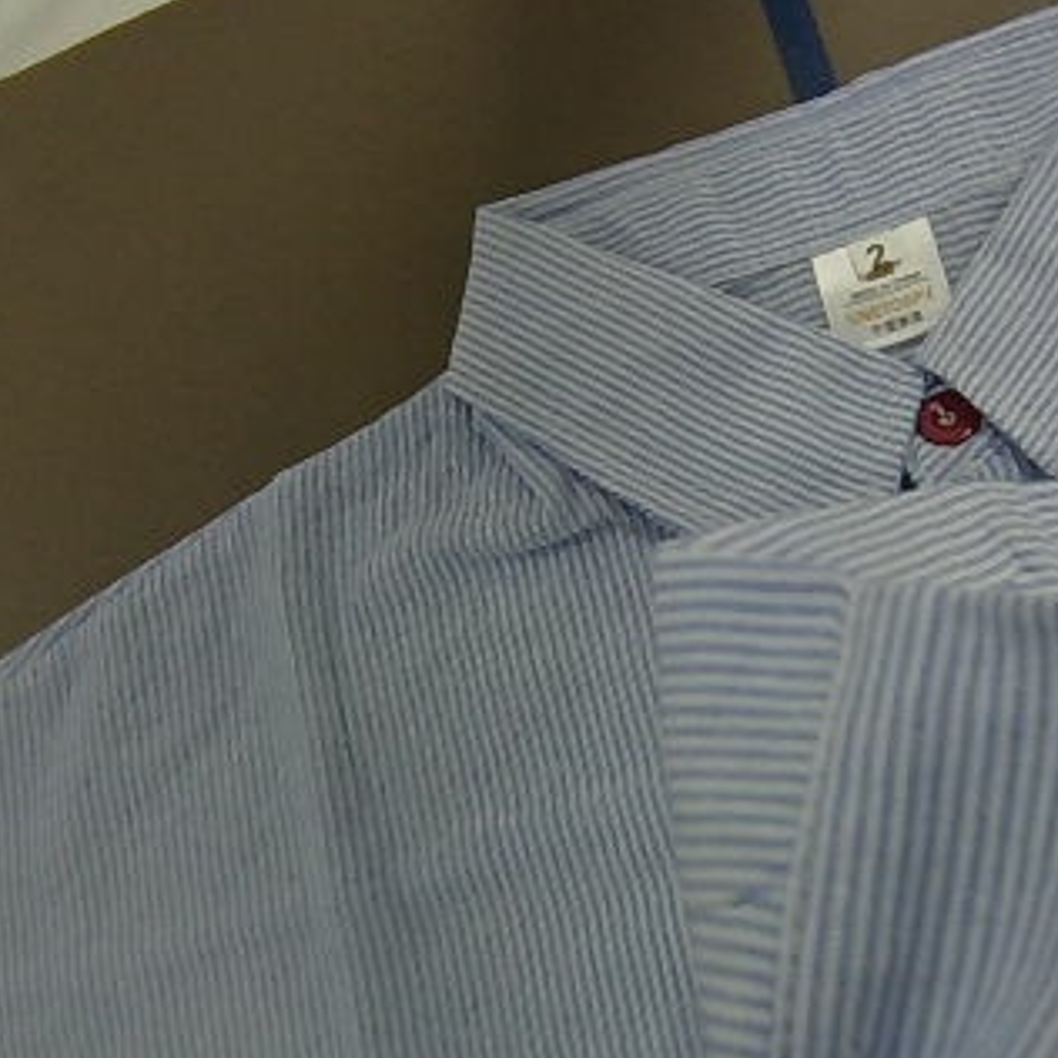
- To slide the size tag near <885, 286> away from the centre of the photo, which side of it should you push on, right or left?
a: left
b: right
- a
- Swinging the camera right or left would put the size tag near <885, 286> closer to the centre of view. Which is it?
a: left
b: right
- b
